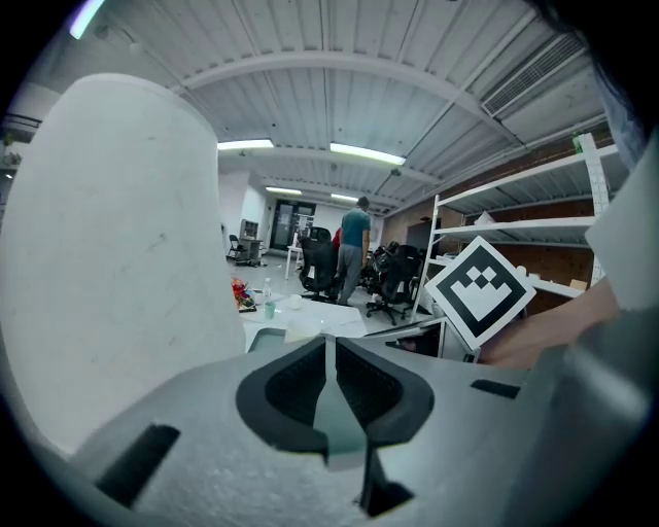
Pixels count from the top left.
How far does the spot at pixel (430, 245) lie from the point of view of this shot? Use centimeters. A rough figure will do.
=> Approximately 205cm.
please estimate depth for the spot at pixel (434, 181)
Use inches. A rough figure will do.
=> Approximately 112in.
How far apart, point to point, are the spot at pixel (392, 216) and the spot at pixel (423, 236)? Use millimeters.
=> Approximately 2732mm.
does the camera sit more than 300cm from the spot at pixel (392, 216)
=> Yes.
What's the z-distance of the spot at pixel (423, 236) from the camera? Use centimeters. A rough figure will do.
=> Approximately 274cm.
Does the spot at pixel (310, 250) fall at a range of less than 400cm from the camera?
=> Yes.
